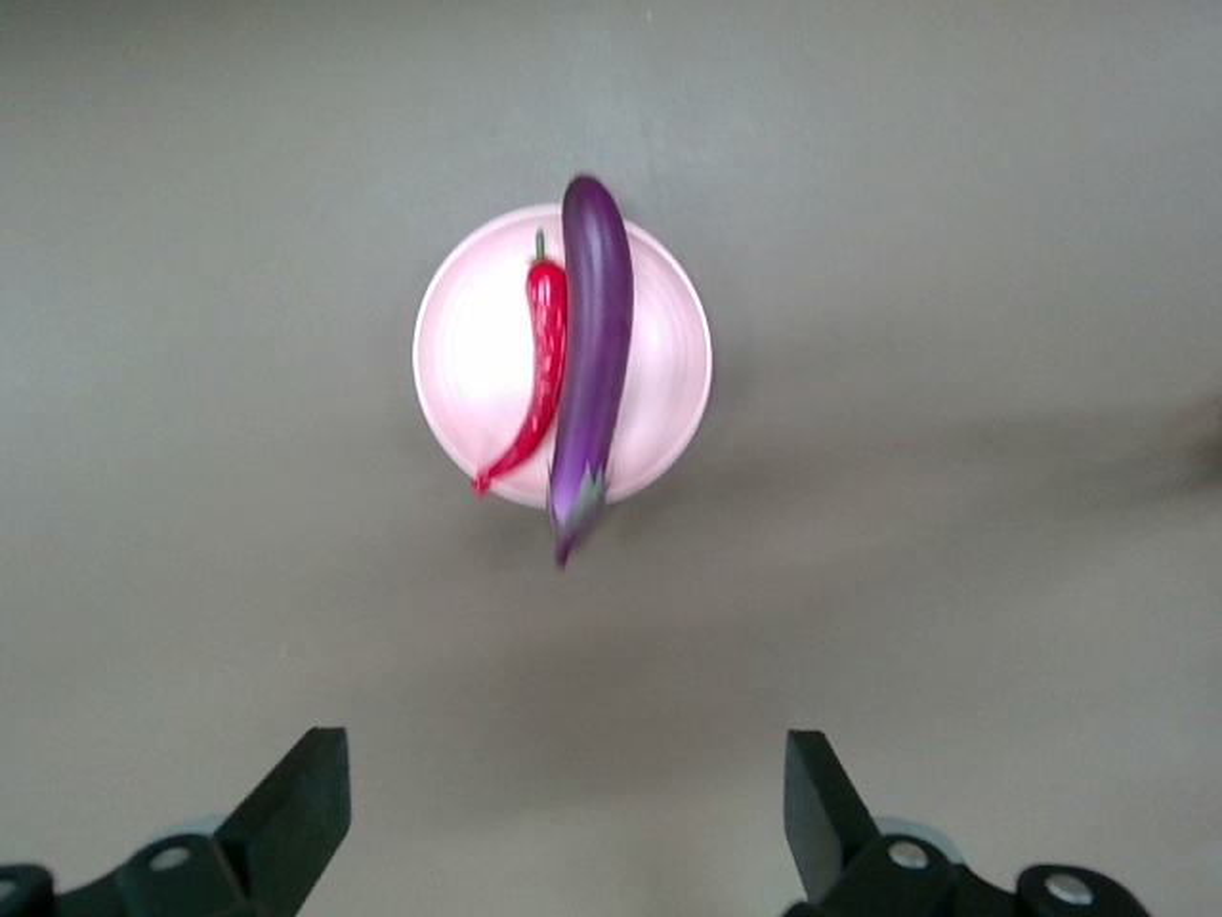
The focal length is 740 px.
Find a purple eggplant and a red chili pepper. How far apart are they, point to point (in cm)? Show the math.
Purple eggplant: at (596, 237), depth ≈ 42.3 cm
Red chili pepper: at (545, 277), depth ≈ 46.8 cm
Offset across the image ≈ 3.6 cm
Depth offset = 46.8 - 42.3 = 4.5 cm
Distance = √(offset across the image² + depth offset²) = √(3.6² + 4.5²) = 5.8 cm
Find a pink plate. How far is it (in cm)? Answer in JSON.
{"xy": [472, 352], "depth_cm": 50.2}
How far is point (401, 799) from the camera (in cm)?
59.5
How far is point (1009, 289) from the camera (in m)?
0.50
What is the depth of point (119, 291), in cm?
49.6
